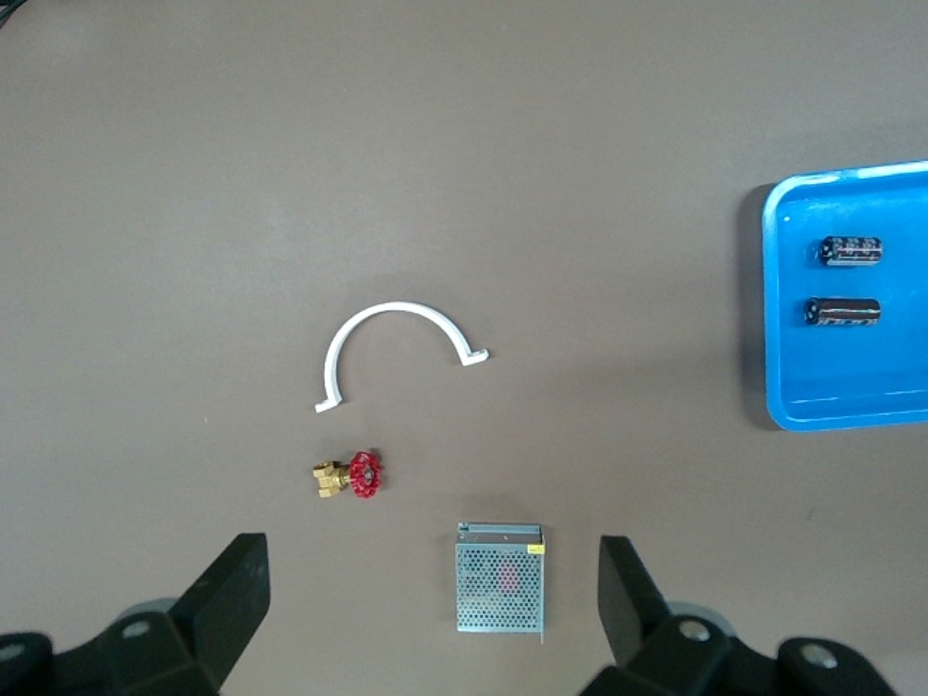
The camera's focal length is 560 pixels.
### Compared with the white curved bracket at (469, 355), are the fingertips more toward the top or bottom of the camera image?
bottom

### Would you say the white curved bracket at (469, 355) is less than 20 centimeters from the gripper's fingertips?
no

